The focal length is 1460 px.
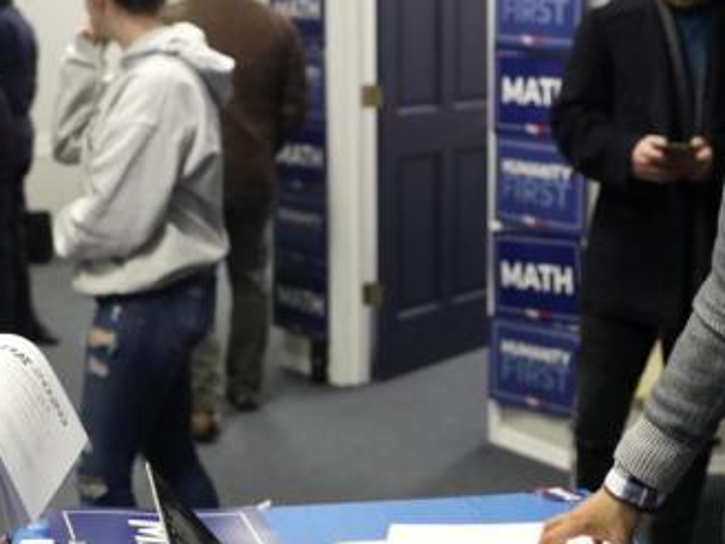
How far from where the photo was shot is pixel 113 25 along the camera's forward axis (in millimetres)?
3002

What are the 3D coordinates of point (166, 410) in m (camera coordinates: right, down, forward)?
(-0.41, 0.29, 3.01)

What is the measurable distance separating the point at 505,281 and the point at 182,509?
3.51 m

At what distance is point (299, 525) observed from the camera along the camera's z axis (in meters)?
1.68

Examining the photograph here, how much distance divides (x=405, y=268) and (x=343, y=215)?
1.36ft

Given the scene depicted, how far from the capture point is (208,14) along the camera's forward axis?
16.1 ft

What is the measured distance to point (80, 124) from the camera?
12.1ft

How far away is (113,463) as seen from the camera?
2.93 metres

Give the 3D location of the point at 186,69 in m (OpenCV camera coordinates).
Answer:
(-0.36, -0.41, 2.92)

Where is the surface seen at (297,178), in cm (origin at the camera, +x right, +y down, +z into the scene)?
(-25, -36, 551)

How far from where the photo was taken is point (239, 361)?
17.0 ft

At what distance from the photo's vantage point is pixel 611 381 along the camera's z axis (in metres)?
3.23

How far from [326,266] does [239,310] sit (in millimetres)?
447

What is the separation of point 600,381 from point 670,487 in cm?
173

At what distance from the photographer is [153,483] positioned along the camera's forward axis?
4.08 feet

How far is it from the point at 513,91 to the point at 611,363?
5.18 ft

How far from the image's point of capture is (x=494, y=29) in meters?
4.65

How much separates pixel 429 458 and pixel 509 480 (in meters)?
0.32
